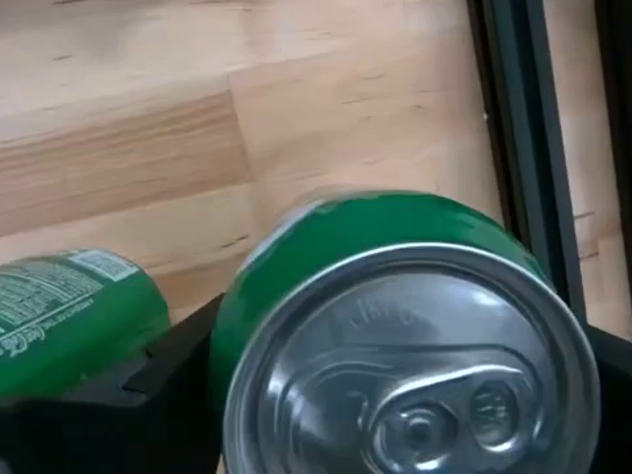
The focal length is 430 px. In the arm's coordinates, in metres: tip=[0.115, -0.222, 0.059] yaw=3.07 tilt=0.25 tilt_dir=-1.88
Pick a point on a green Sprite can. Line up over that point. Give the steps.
Green Sprite can: at (404, 364)
Where the gripper would land: (385, 308)
Gap right in the image ≈ -0.003 m
Gap up in the image ≈ 0.004 m
Image right, in the arm's axes = (cos(yaw), sin(yaw)) = (cos(3.07), sin(3.07)) = (-0.997, 0.072)
Image up, in the arm's axes = (-sin(yaw), cos(yaw)) = (-0.072, -0.997)
Move = gap right × image right + gap up × image up = -0.003 × (-0.997, 0.072) + 0.004 × (-0.072, -0.997) = (0.003, -0.004) m
Target = tip + move = (0.115, -0.222) + (0.003, -0.004) = (0.118, -0.226) m
Length of the move = √(0.003² + (-0.004)²) = 0.005 m
Lined up before the move (within 0.02 m)? 0.005 < 0.02, so yes
